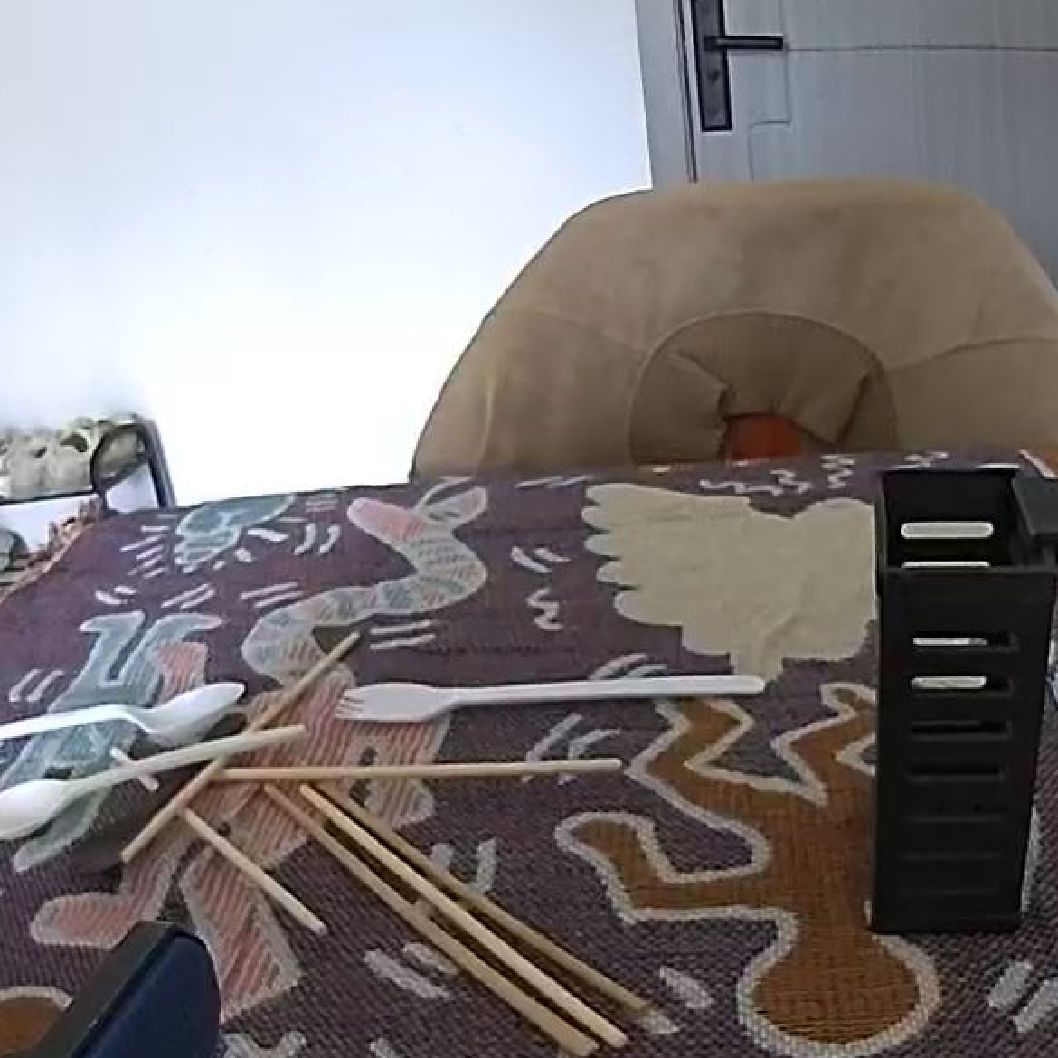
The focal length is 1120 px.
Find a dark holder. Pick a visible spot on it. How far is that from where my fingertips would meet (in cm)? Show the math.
Where the fingertips would meet: at (693, 921), depth ≈ 12.9 cm
Dark holder: at (934, 744), depth ≈ 29.5 cm
Forward = object depth − fingertip depth = 29.5 − 12.9 = 16.6 cm
Right of the fingertips ≈ 6.6 cm
Down from the fingertips ≈ -0.1 cm
Distance = √(forward² + right² + down²) = √(16.6² + 6.6² + (-0.1)²) = 17.9 cm
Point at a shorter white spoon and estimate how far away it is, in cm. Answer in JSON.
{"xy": [18, 809], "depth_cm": 39.7}
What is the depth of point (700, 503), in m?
0.652
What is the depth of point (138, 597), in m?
0.601
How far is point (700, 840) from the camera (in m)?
0.376
